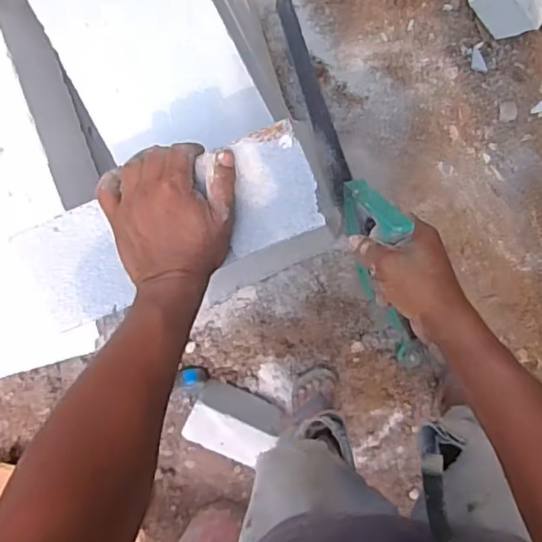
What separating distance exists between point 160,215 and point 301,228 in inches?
4.68

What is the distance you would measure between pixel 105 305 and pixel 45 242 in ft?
0.25

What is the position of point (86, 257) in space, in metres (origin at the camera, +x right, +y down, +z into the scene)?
(-0.163, -0.016, 0.519)

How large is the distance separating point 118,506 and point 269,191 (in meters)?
0.26

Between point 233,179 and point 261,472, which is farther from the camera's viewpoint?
point 261,472

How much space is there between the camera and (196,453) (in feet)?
4.83

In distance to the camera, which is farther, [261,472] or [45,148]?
[261,472]

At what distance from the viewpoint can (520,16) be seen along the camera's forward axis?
99.6cm

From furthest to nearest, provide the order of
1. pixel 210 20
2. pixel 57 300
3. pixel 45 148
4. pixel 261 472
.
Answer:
pixel 261 472 > pixel 45 148 > pixel 210 20 > pixel 57 300

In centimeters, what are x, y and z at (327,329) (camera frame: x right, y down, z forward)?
(13.1, 12.7, 124.7)

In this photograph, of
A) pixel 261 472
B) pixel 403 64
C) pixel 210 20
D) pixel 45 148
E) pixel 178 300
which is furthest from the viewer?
pixel 403 64

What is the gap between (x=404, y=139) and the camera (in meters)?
1.07

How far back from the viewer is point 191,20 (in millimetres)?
652

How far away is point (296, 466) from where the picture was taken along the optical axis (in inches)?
29.80

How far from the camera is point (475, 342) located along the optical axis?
42.2 cm

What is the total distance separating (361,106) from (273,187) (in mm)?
651

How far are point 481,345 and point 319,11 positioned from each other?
0.83m

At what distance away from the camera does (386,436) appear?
4.485 ft

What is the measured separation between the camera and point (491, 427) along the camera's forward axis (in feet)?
1.35

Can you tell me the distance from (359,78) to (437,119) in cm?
20.2

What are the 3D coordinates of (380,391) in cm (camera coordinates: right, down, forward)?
(26.9, 28.7, 133.3)

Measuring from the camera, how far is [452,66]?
110.4cm

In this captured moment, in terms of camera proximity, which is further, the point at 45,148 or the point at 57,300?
the point at 45,148
